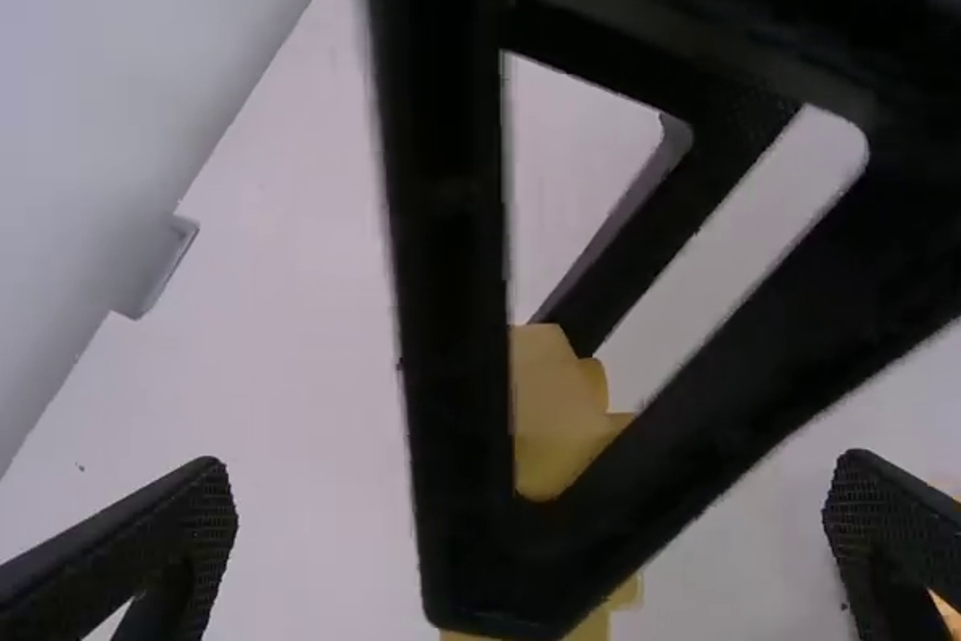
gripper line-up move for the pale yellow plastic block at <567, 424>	right: 0 cm, then up: 3 cm
